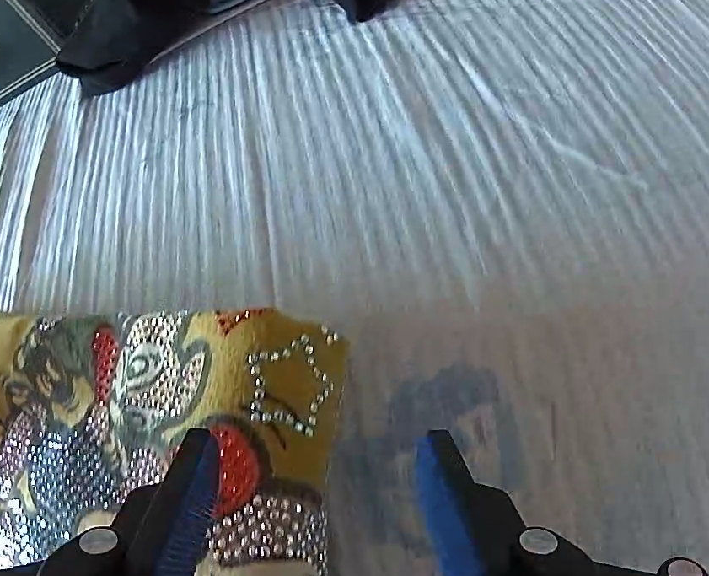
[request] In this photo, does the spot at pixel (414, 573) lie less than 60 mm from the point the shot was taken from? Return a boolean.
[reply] false
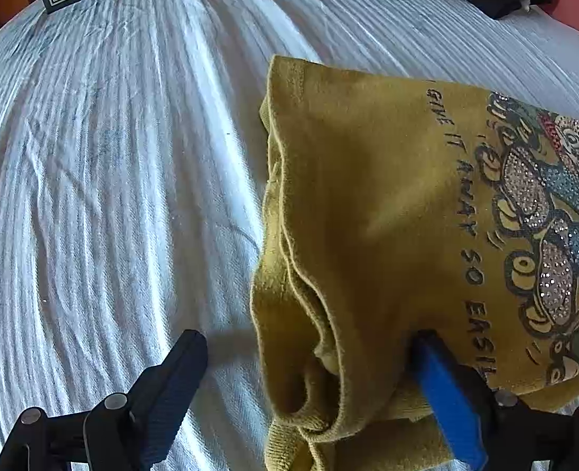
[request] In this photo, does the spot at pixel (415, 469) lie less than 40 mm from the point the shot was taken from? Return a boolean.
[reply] false
